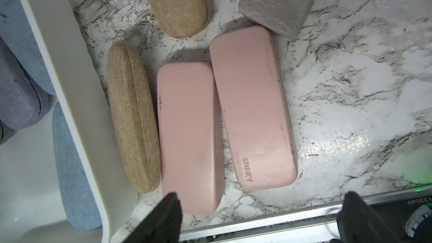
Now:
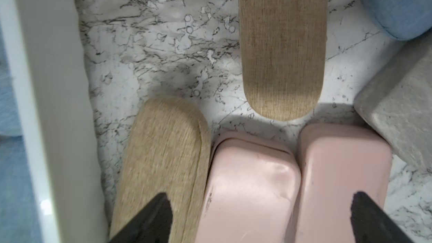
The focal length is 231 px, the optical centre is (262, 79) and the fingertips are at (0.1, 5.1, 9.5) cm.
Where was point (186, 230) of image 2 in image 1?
[141, 116]
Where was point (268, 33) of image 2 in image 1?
out of view
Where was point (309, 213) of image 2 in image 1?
[224, 93]
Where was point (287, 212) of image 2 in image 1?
[211, 96]
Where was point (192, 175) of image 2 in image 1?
[130, 78]
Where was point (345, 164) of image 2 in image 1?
[235, 50]
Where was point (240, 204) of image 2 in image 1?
[178, 100]
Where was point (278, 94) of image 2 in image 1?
[174, 17]
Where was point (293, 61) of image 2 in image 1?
out of view
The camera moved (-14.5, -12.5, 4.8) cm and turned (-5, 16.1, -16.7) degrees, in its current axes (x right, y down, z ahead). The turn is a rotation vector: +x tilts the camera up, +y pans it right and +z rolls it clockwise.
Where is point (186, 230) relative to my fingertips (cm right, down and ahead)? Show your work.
In image 1: (141, 116)
Lens distortion: small
Corrected for the turn = (141, 116) rotated by (5, -16.1, 16.7) degrees = (38, 47)
Disparity in y = 47 - 230 = -183 px
Pixels from centre = 47 - 79 = -32 px
Depth = (focal length × move down - pixels from centre × move ahead) / disparity = (231 × (-12.5) - (-32) × 4.8) / (-183) = (-2887.5 - (-153.6)) / (-183) = -2733.9 / (-183) = 14.9 cm
Right of the camera ≈ -5.0 cm
Down from the camera ≈ 9.0 cm
Offset = (right, down, depth) - fingertips = (-5.0, 9.0, 14.9) - (0.1, 5.1, 9.5) = (-5.1, 3.9, 5.4) cm
If I closed now, would that point be between the fingertips? no
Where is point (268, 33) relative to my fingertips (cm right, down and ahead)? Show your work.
In image 1: out of view, so can't triangulate
Depth by eye ≈ 15.2 cm
Right of the camera ≈ 0.4 cm
Down from the camera ≈ -2.8 cm
Offset = (right, down, depth) - fingertips = (0.4, -2.8, 15.2) - (0.1, 5.1, 9.5) = (0.3, -7.9, 5.7) cm
If I closed now, would that point be between the fingertips? no
